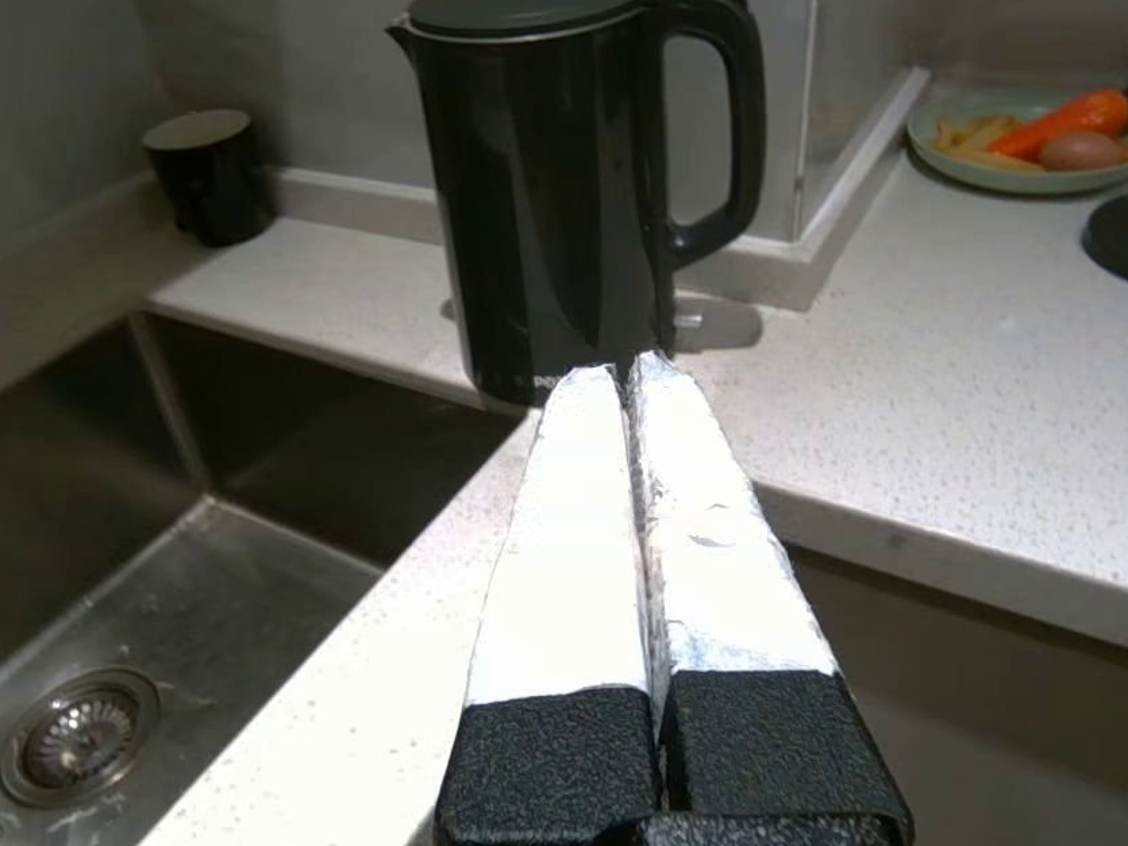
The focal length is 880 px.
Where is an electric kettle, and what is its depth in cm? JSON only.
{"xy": [562, 197], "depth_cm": 47.5}
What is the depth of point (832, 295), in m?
0.615
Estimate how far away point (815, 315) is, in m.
0.599
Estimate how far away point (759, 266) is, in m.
0.600
